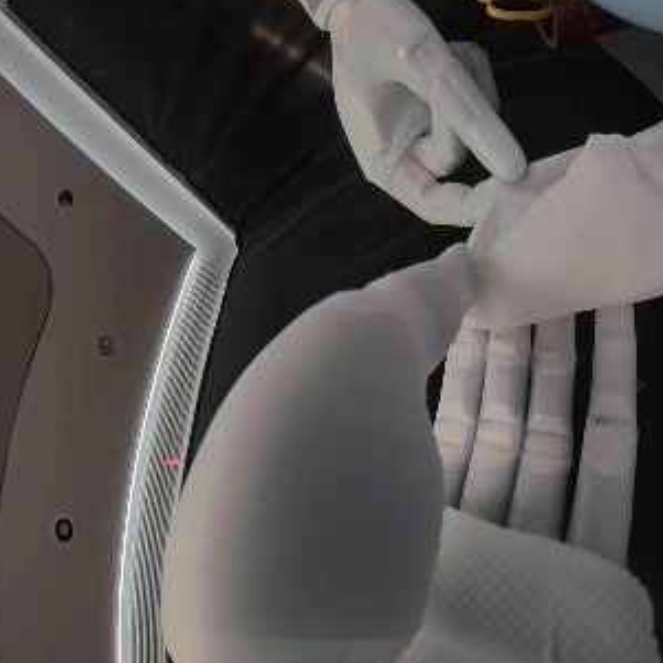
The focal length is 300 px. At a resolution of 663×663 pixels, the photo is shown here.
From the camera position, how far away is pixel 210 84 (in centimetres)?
107.6

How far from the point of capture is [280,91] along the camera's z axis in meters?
1.093

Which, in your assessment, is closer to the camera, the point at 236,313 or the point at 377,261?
the point at 377,261

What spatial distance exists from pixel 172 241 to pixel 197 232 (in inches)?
5.71

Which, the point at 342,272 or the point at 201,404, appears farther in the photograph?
the point at 201,404

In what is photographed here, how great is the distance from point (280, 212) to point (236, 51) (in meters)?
0.643

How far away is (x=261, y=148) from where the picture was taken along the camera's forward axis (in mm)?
1305

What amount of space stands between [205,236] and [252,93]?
0.660 m

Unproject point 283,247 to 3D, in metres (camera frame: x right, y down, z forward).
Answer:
(-0.216, -0.291, 1.310)

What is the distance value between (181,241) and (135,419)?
711mm

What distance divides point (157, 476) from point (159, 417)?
0.668 ft

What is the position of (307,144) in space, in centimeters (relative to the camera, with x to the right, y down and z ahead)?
(-12.8, -66.4, 126.8)

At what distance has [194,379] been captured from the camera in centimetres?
137.3

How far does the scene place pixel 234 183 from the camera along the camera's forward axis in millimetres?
1467

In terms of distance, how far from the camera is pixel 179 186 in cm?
144.2

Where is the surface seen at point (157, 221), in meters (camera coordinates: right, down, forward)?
(-0.857, -0.431, 1.341)

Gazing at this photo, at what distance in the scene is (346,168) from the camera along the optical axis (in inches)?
47.20

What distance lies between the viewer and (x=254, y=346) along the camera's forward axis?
1154 millimetres

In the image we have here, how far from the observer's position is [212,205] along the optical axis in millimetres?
1580

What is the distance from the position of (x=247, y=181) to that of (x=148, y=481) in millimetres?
1184

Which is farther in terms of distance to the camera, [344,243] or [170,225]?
[170,225]
